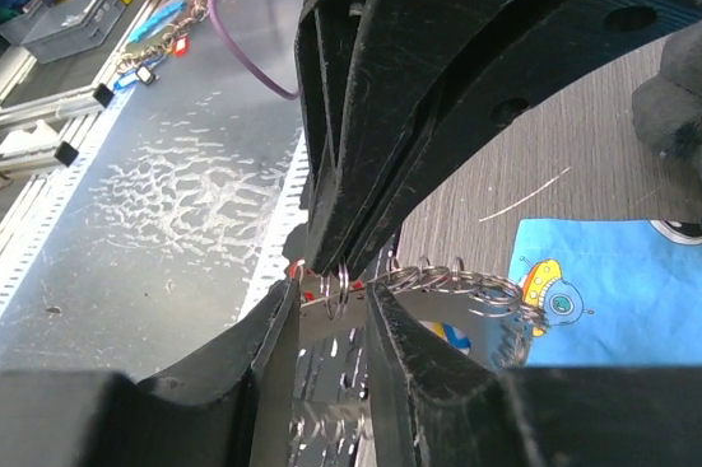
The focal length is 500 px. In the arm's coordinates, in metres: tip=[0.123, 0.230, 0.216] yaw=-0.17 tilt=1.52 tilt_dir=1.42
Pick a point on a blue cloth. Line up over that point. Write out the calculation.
Blue cloth: at (641, 293)
Spot straight below the gripper: (348, 314)
Offset right in the picture ≈ 0.127 m
Offset up in the picture ≈ 0.080 m
Picture right, in the arm's axes = (cos(yaw), sin(yaw)) = (cos(-0.17), sin(-0.17)) = (0.986, -0.169)
Picture up, in the arm's axes = (-sin(yaw), cos(yaw)) = (0.169, 0.986)
Move = offset right × picture right + offset up × picture up = 0.127 × (0.986, -0.169) + 0.080 × (0.169, 0.986) = (0.139, 0.057) m
Target = tip + move = (0.123, 0.230) + (0.139, 0.057) = (0.262, 0.287) m
Distance to move = √(0.139² + 0.057²) = 0.150 m
Lined up before the move (within 0.02 m)? 0.150 ≥ 0.02, so no
